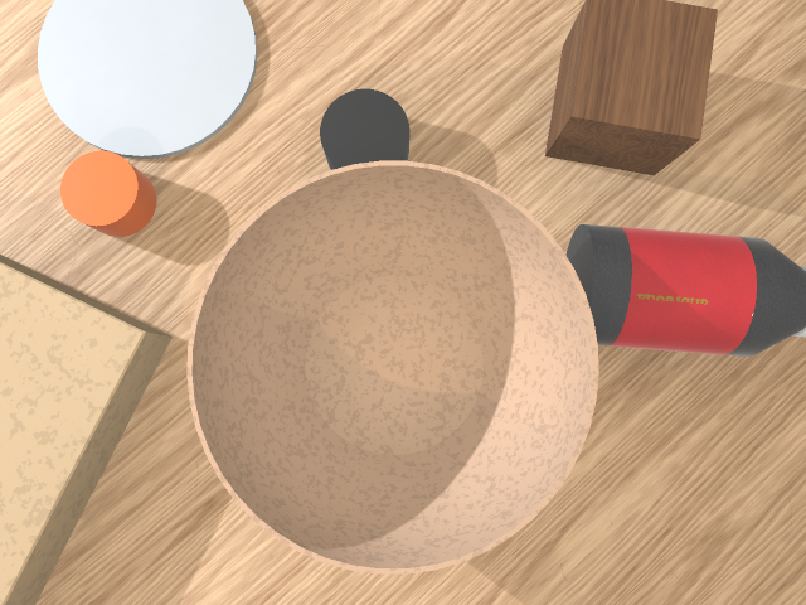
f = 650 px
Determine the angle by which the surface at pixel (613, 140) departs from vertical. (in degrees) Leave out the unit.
0

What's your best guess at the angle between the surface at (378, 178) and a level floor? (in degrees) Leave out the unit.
84

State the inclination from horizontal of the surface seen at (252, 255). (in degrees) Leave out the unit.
79

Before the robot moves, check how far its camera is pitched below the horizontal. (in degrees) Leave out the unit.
83

